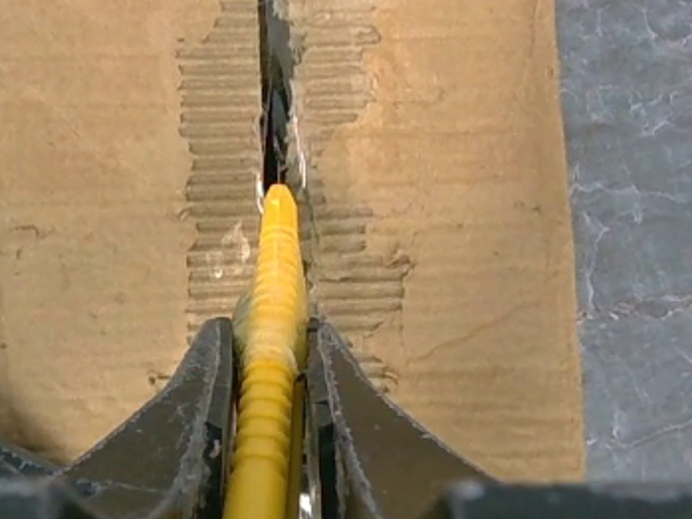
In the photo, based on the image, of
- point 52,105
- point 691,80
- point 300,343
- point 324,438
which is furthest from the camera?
point 691,80

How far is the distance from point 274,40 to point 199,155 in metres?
0.035

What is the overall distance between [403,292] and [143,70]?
8.5cm

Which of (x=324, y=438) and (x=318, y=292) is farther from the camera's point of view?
(x=318, y=292)

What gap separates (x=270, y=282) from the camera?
0.141 metres

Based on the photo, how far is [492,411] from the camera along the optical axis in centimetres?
19.7

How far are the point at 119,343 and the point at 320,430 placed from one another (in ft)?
0.348

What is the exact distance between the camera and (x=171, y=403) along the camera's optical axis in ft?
0.335

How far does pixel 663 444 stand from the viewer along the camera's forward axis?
38.3 cm

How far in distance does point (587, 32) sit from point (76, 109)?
283 mm

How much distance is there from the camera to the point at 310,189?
7.63 inches

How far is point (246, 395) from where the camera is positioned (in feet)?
0.379

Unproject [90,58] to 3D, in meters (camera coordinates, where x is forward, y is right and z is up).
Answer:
(0.186, -0.063, 0.050)

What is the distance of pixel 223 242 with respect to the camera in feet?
0.627

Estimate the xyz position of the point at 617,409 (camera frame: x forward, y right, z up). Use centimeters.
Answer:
(38.1, 12.9, -7.1)

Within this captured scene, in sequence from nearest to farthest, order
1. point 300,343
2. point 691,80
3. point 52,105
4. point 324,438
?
point 324,438 → point 300,343 → point 52,105 → point 691,80

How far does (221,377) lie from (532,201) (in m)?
0.113

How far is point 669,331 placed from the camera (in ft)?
1.265

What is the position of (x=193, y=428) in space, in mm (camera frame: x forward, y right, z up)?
(93, -19, -20)

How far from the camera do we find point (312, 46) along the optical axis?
0.193 meters

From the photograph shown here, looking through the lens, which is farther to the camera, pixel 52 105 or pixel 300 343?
pixel 52 105

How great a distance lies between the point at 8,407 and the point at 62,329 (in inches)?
0.92

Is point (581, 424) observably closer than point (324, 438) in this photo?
No
